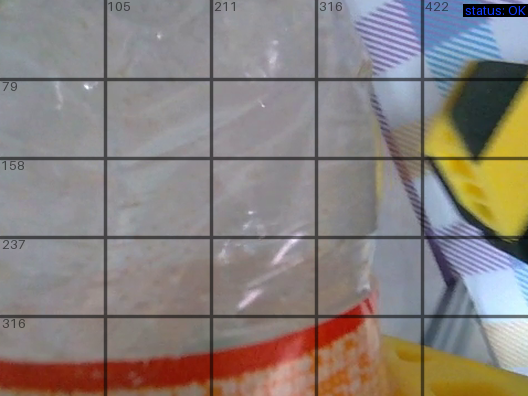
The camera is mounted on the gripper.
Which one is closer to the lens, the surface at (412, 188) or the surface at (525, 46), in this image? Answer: the surface at (525, 46)
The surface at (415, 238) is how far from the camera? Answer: 62.3cm
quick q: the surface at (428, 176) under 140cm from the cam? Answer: yes
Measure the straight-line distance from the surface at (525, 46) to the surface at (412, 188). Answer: 24.7cm
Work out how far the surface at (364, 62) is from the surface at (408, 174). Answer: 18.9cm
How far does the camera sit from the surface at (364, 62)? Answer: 66.5cm
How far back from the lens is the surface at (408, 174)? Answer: 70.2cm
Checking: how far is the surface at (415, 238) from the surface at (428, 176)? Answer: 12.0cm
